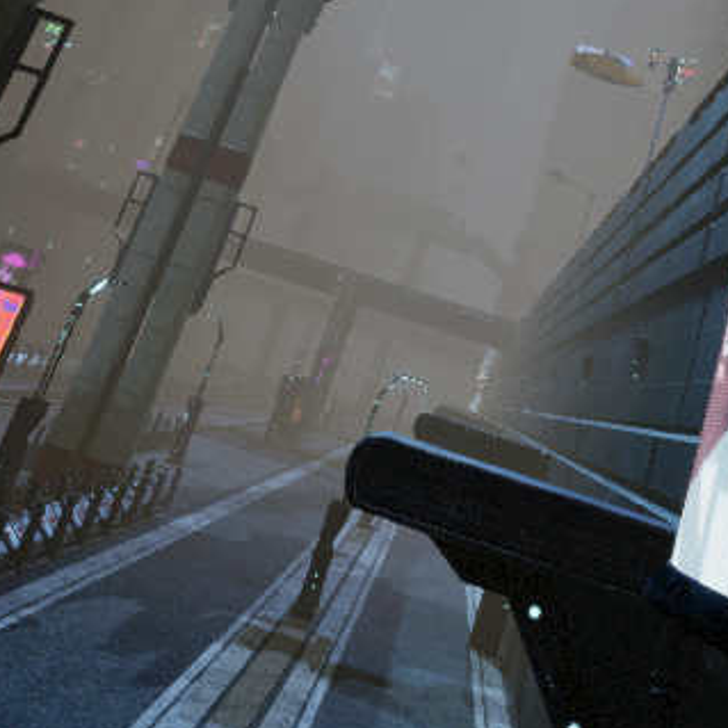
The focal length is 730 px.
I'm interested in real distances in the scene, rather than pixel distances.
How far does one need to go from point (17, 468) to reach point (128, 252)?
241 inches

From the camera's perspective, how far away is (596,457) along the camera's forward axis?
44.6 feet

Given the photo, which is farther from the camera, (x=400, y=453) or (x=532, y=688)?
(x=532, y=688)

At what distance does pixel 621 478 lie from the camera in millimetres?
11576

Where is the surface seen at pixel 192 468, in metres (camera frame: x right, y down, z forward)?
(-6.26, 3.64, 30.24)

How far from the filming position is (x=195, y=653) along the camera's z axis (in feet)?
47.2

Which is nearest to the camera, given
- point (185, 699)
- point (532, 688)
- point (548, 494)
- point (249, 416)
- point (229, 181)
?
point (548, 494)

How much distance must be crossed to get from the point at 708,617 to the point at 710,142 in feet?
31.5

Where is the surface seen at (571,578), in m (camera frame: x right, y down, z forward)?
(1.96, 1.92, 7.01)

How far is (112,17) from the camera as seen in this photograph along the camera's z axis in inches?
2628

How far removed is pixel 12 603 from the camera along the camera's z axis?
14260 millimetres

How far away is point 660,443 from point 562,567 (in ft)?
11.6

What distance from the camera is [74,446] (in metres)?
21.1

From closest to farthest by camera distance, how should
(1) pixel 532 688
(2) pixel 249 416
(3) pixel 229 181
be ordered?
(1) pixel 532 688, (3) pixel 229 181, (2) pixel 249 416

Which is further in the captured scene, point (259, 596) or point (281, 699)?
point (259, 596)

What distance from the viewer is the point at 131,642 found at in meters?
14.1

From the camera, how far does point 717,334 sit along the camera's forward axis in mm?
9162

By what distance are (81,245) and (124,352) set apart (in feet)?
176

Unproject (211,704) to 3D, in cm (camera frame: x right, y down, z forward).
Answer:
(-221, 504, 1287)

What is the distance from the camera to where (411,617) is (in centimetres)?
2012

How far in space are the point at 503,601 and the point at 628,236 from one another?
9.39 metres

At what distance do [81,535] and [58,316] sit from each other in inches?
2290
